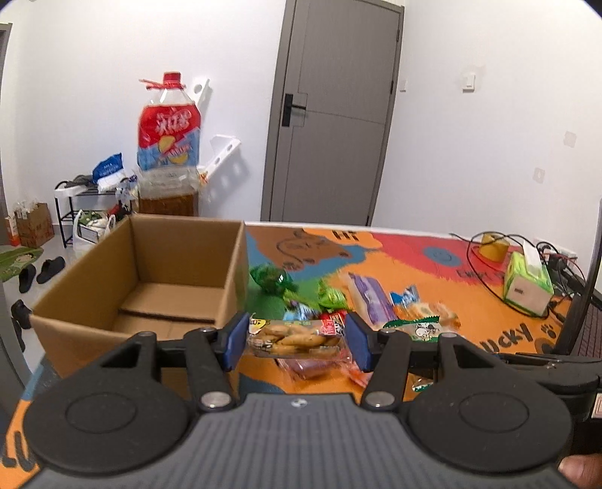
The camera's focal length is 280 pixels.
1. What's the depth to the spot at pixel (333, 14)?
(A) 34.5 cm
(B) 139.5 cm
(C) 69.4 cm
B
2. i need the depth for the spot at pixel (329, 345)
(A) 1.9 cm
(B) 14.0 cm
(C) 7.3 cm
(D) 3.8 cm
B
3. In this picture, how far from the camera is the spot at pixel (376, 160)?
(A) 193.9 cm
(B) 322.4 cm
A
